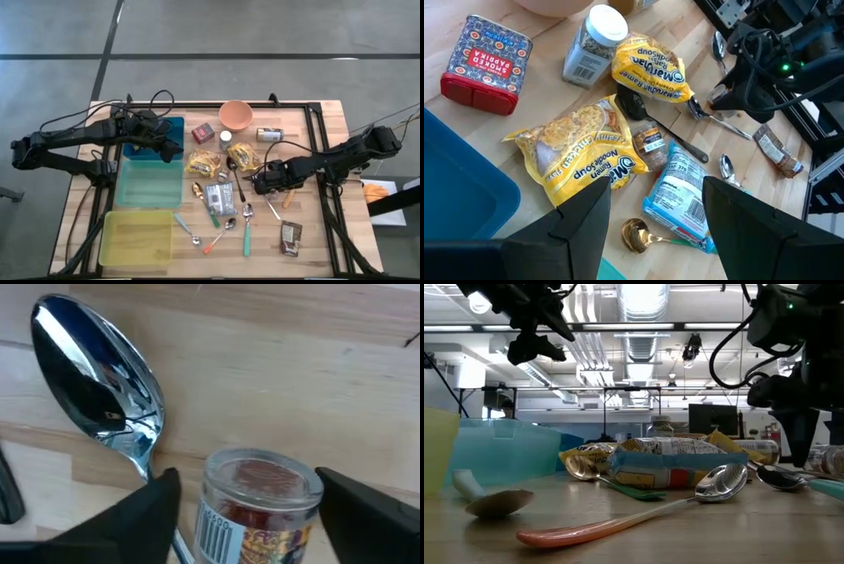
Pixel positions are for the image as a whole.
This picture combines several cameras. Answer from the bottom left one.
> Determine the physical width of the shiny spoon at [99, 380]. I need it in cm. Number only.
3.6
